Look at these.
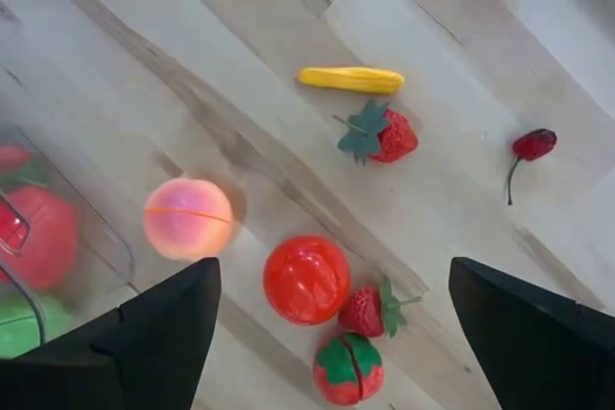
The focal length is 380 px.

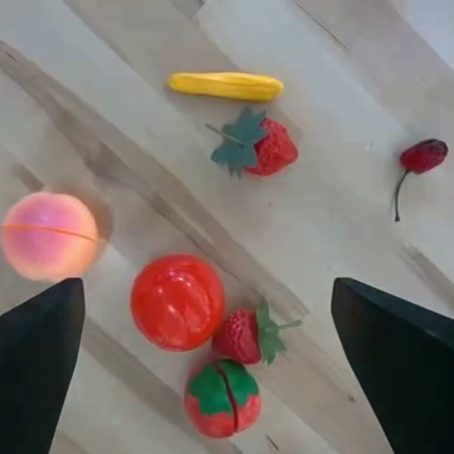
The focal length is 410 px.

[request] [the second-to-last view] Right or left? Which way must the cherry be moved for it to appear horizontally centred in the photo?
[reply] left
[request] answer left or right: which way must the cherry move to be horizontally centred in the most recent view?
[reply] left
